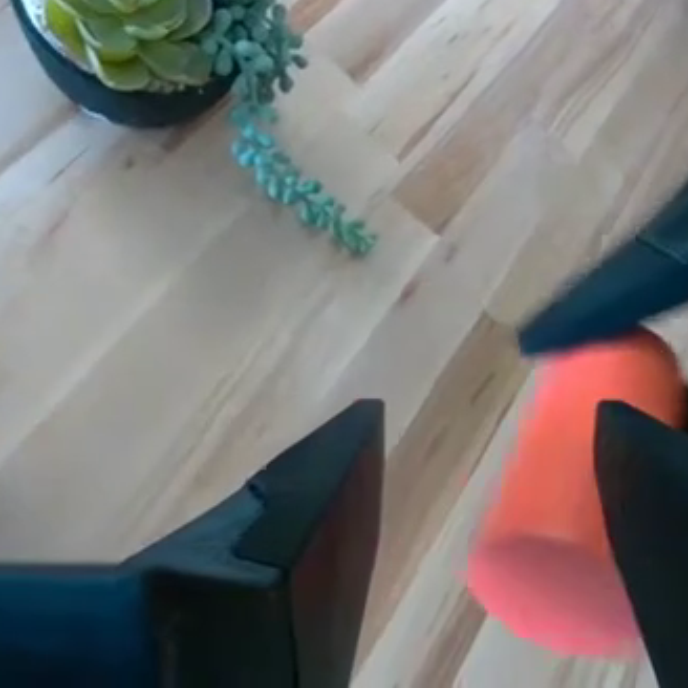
### If the end effector travels 40 centimeters straight along where it's pointed, does it stop short of the black pot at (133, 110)? True or false?
false

### Report the horizontal and vertical correction that brings the gripper in line with the black pot. Report lengths in cm.
14.6 centimeters to the left, then 3.9 centimeters up

